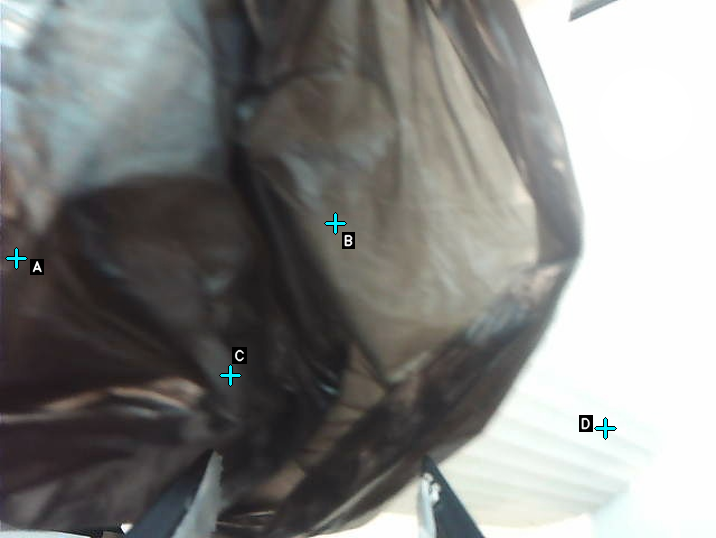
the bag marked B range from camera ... 9.2cm
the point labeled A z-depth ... 6.7cm
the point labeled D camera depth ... 19.7cm
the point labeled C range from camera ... 8.0cm
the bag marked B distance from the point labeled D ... 15.9cm
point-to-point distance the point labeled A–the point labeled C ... 3.3cm
